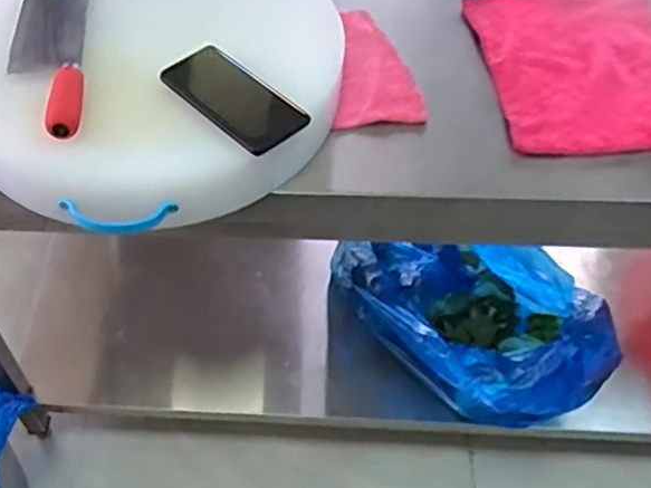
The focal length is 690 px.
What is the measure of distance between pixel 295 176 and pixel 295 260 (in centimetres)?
64.5

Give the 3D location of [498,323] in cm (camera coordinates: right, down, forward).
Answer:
(31.2, 15.0, 134.2)

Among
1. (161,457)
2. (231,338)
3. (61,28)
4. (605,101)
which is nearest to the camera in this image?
(61,28)

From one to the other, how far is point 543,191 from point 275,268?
0.70 metres

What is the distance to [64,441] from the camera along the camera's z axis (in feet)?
4.33

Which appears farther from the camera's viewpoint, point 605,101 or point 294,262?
point 294,262

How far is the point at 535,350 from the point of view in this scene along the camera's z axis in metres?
1.20

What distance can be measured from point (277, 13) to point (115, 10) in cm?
19.2

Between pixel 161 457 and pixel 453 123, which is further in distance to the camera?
pixel 161 457

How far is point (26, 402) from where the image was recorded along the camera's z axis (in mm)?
1133

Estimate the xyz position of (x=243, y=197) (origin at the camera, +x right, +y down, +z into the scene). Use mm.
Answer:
(-89, -49, 729)

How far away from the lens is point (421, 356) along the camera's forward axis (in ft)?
3.86

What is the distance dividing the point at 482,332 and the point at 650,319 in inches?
16.60

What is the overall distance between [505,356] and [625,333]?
1.445ft

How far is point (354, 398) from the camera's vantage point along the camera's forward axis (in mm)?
1369

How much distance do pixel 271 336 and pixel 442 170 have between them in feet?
2.36

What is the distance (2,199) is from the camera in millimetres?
756

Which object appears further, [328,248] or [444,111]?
[328,248]

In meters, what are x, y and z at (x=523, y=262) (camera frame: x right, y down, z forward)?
(0.337, 0.037, 1.283)

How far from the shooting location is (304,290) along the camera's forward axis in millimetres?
1408

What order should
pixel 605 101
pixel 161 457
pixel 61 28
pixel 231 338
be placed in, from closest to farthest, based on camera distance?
pixel 61 28
pixel 605 101
pixel 161 457
pixel 231 338

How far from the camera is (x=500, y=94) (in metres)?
0.87

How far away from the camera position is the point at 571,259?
157.8cm
